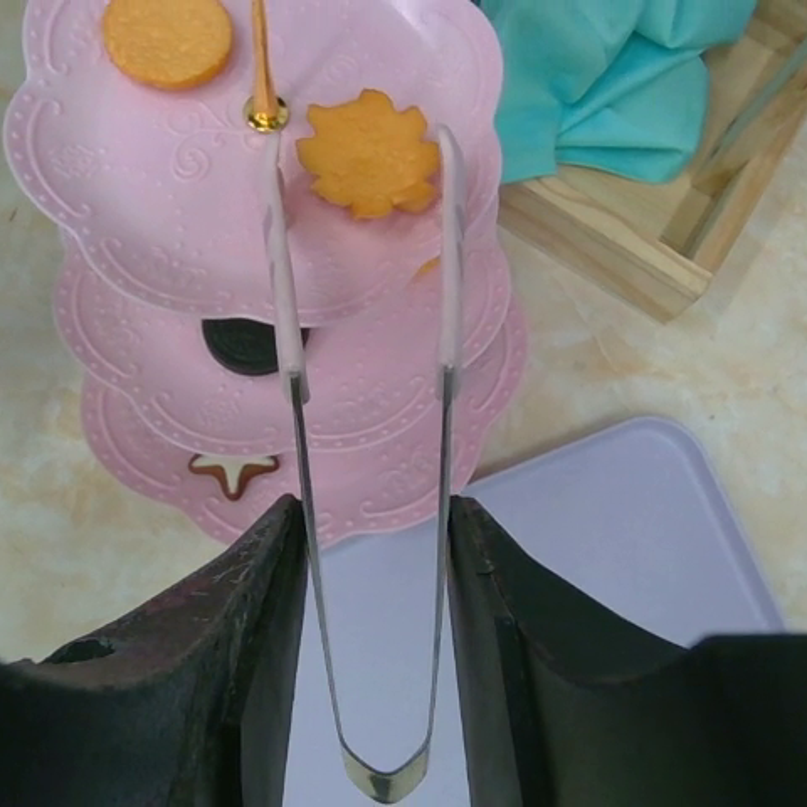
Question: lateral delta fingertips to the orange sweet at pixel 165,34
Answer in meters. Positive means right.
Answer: -0.072

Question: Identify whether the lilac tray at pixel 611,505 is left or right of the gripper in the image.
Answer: right

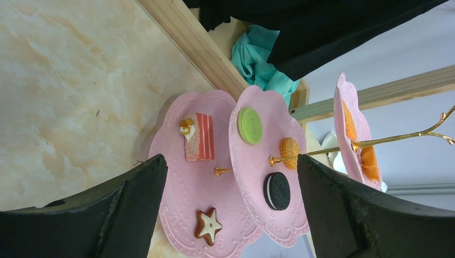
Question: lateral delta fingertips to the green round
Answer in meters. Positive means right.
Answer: 0.020

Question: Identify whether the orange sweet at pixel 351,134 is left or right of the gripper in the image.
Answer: right

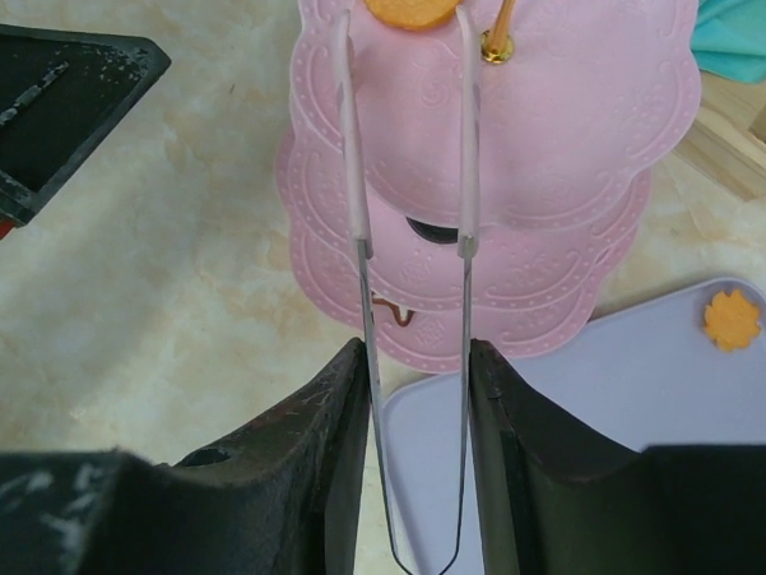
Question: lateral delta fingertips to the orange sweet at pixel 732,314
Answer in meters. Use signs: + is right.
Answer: 0.220

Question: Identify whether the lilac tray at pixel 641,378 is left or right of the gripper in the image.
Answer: right

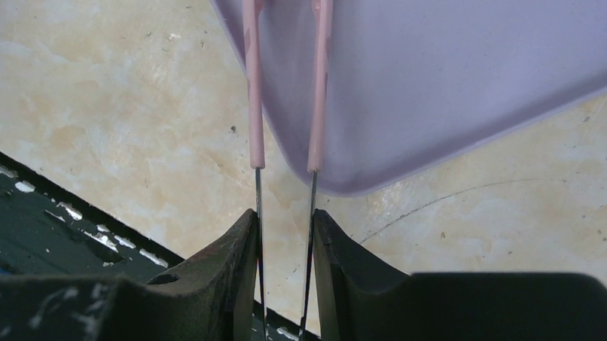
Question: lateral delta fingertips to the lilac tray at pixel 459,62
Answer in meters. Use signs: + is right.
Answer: 0.089

